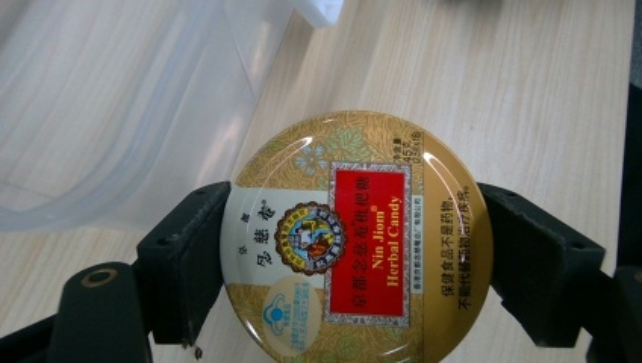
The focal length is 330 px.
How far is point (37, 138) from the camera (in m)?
0.202
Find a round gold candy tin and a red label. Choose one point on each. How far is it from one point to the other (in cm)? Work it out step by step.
Round gold candy tin: pixel (358, 238), depth ~ 8.0 cm
Red label: pixel (367, 291), depth ~ 7.9 cm
Gap in the image plane ~ 1.3 cm
Depth gap = 8.0 - 7.9 = 0.1 cm
Total distance = sqrt(gap in the image plane**2 + depth gap**2) = sqrt(1.3**2 + 0.1**2) = 1.3 cm
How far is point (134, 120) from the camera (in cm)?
20.5
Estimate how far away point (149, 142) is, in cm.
20.2
